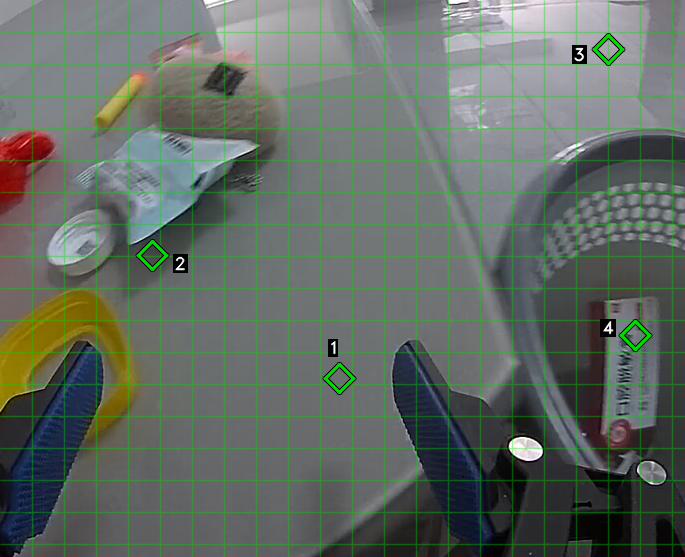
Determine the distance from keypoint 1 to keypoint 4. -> 27.8cm
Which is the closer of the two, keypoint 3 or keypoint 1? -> Keypoint 1
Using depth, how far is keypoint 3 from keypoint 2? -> 214.3cm
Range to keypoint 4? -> 32.5cm
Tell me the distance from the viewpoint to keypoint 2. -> 23.2cm
